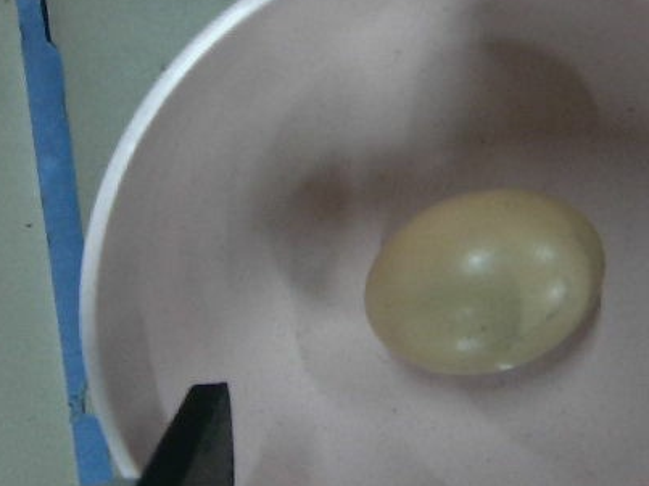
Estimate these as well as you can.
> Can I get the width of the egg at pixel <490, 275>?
5.5 centimetres
